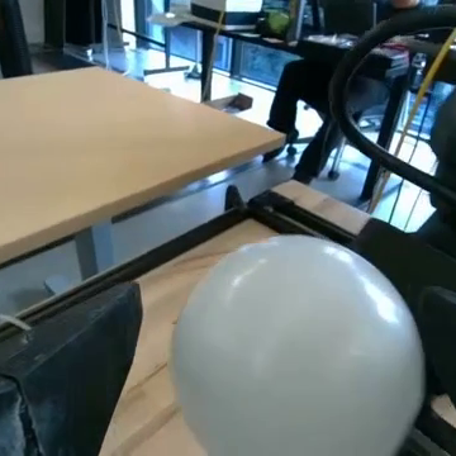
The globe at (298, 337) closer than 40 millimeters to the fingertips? yes
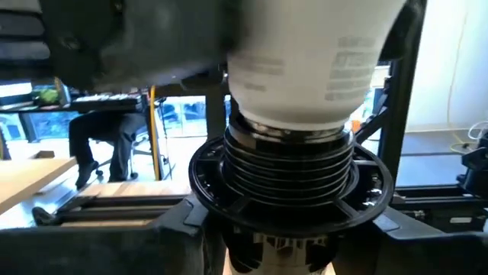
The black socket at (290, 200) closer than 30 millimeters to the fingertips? no
